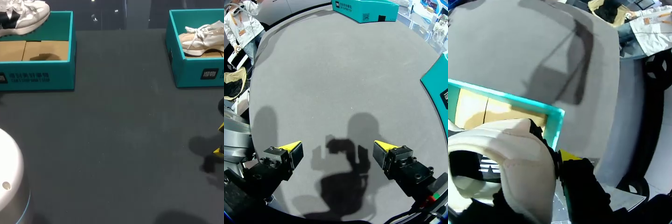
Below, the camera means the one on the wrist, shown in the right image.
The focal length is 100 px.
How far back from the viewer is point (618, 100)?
136.5 centimetres

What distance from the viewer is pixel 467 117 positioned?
26.1 centimetres

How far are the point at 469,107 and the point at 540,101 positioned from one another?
26.4 centimetres

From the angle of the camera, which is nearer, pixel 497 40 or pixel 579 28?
pixel 497 40

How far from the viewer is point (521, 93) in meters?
0.320

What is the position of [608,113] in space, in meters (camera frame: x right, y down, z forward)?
(0.209, 0.005, 0.417)

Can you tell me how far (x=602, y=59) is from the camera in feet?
1.330

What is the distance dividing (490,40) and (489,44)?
0.025 m

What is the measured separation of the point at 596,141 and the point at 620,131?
4.182 ft

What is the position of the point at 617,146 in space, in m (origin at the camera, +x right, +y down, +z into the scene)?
(0.918, 0.544, 1.400)

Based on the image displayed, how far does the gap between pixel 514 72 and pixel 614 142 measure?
1.553m

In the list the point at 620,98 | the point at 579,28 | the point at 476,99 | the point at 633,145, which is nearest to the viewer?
the point at 476,99

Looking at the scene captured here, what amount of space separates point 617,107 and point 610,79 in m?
1.132

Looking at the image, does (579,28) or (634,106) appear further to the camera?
(634,106)

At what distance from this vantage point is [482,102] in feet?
0.911

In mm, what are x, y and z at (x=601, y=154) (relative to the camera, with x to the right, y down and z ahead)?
(192, 191, 417)

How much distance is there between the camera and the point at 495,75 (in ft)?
0.963

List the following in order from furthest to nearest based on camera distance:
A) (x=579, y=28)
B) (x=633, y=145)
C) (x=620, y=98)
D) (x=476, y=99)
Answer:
(x=633, y=145) → (x=620, y=98) → (x=579, y=28) → (x=476, y=99)

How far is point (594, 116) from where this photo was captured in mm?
396

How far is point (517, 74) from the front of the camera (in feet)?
1.032

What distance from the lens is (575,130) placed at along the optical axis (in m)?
0.375

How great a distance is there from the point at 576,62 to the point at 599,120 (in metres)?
0.248

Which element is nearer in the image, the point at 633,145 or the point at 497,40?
the point at 497,40
